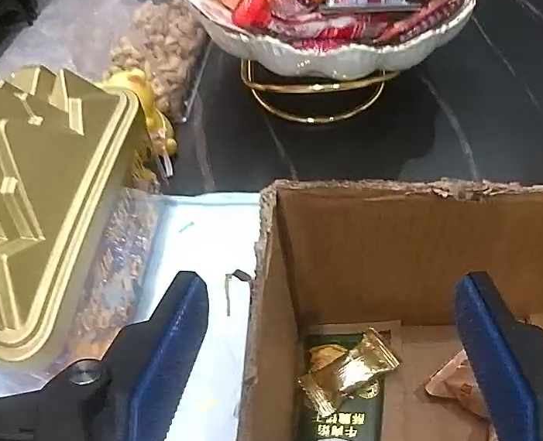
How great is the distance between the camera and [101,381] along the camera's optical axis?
80 millimetres

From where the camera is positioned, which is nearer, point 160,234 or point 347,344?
point 347,344

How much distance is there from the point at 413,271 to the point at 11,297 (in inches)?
8.49

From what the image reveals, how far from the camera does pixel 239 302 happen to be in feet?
1.11

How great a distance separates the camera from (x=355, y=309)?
290 mm

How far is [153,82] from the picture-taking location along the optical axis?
0.47m

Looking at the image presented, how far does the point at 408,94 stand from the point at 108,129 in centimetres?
29.4

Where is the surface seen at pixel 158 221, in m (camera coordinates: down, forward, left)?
(0.002, 0.383, 0.093)

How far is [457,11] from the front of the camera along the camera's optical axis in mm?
351

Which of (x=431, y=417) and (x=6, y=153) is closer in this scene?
(x=6, y=153)

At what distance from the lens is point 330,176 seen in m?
0.40

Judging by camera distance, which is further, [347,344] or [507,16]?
[507,16]

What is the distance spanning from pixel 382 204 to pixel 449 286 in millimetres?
90

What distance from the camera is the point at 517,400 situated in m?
0.07

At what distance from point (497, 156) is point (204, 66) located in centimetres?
32.3

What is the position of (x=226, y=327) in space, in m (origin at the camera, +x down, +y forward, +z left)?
(0.076, 0.330, 0.032)

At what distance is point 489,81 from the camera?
1.479 ft

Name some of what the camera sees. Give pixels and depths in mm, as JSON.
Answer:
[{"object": "two-tier snack bowl", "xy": [328, 11], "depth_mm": 357}, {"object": "gold tin", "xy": [20, 219], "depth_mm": 240}, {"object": "open cardboard box", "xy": [492, 236], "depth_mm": 216}]
